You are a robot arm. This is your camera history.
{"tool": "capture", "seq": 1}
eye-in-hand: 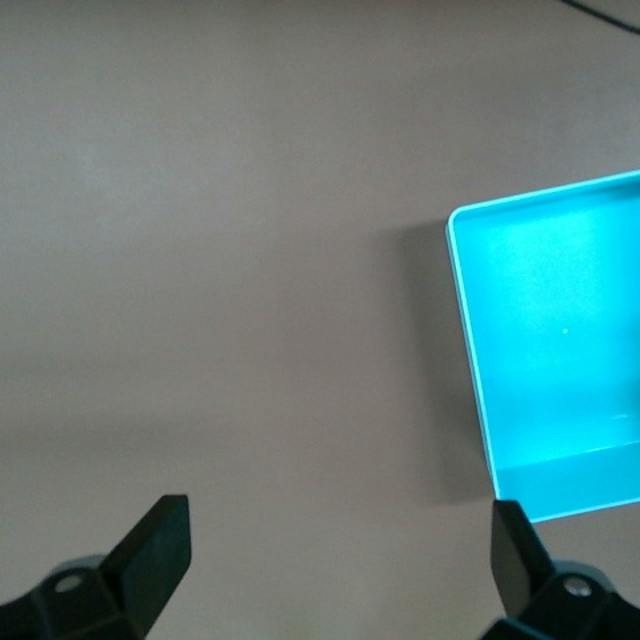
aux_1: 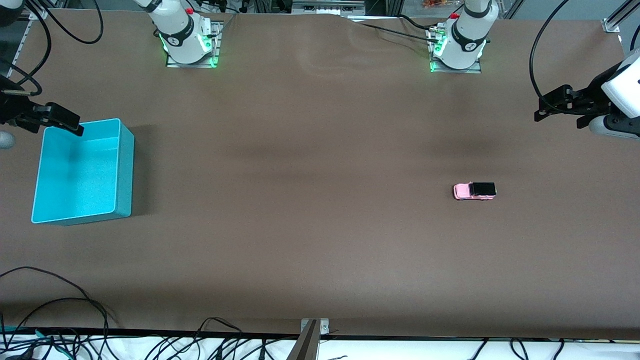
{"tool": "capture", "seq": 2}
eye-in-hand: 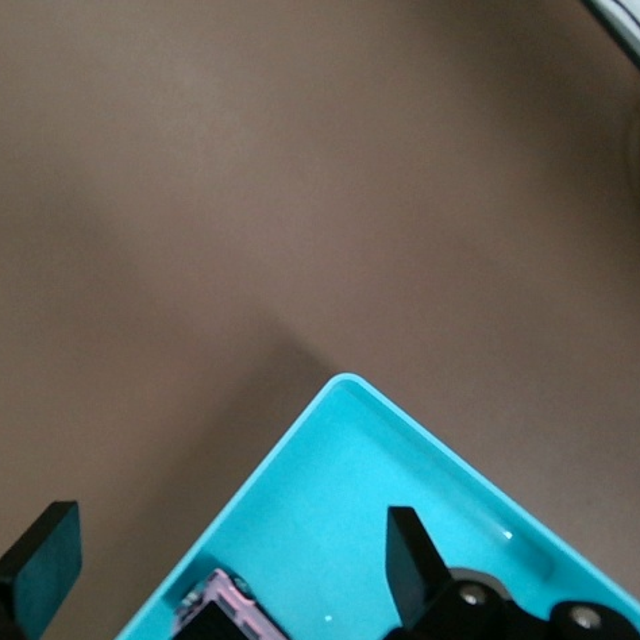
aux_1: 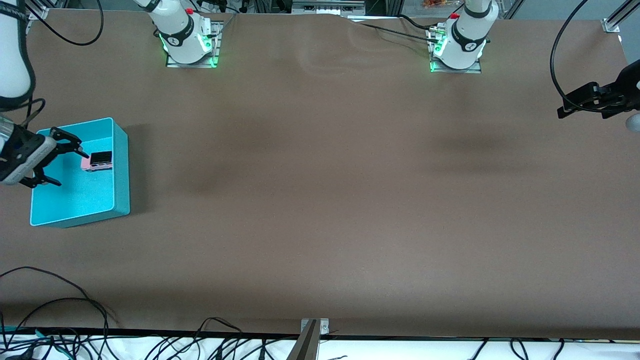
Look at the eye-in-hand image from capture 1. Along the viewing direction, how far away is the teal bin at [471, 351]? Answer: 50.9 cm
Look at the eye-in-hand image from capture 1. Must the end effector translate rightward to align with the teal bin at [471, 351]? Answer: yes
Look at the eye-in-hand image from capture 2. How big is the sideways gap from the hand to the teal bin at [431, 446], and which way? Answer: right: 12.1 cm
